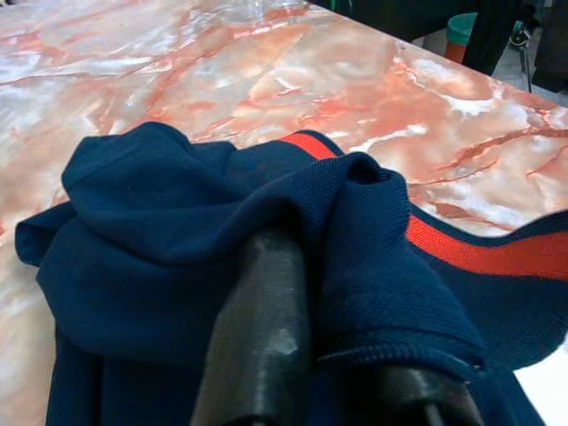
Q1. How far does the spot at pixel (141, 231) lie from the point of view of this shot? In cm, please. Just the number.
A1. 12.8

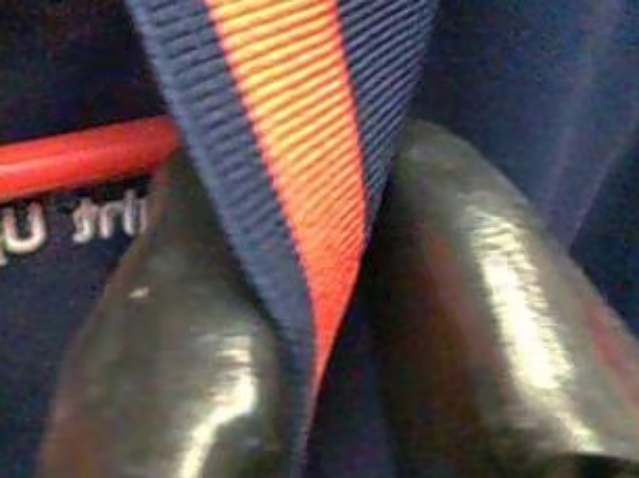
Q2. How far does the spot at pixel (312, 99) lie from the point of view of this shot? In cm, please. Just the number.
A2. 6.8

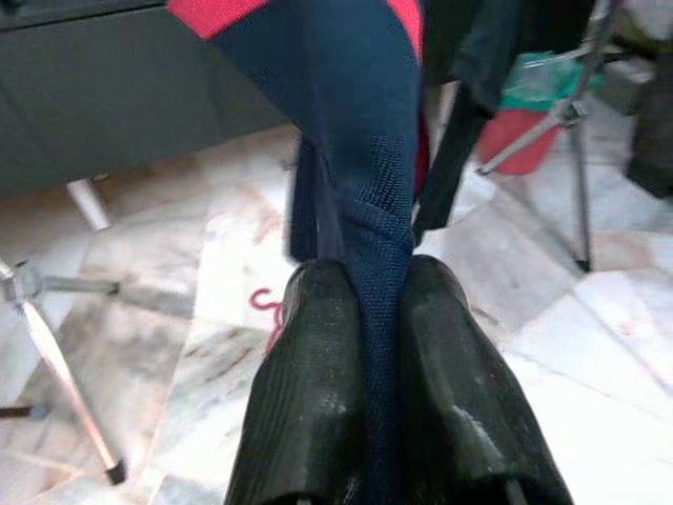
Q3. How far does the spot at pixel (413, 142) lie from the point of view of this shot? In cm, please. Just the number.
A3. 8.0

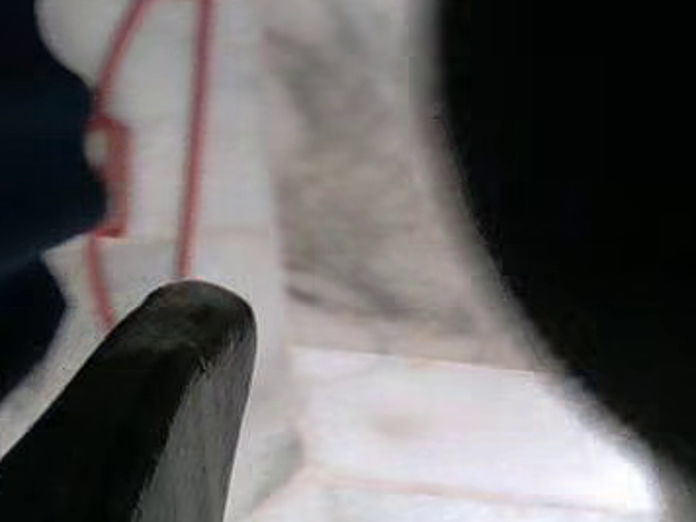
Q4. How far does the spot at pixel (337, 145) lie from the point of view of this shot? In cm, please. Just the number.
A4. 64.4

